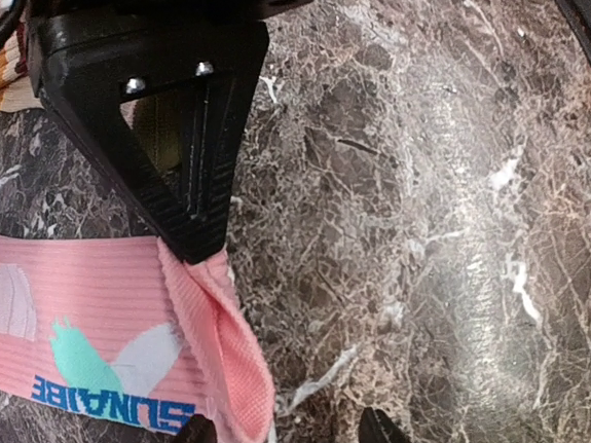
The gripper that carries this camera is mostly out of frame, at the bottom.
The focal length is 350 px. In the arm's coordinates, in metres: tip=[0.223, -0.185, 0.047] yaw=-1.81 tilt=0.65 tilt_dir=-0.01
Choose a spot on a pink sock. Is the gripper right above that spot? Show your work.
Pink sock: pixel (111, 330)
Where the gripper would land: (303, 402)
Gap right in the image ≈ -0.083 m
Gap up in the image ≈ 0.026 m
Image right, in the arm's axes = (cos(yaw), sin(yaw)) = (cos(-1.81), sin(-1.81)) = (-0.237, -0.972)
Image up, in the arm's axes = (-sin(yaw), cos(yaw)) = (0.972, -0.237)
Move = gap right × image right + gap up × image up = -0.083 × (-0.237, -0.972) + 0.026 × (0.972, -0.237) = (0.045, 0.075) m
New position = tip + move = (0.223, -0.185) + (0.045, 0.075) = (0.268, -0.110) m
Length of the move = √(0.045² + 0.075²) = 0.087 m
Lined up (within 0.02 m)? 0.087 ≥ 0.02, so no
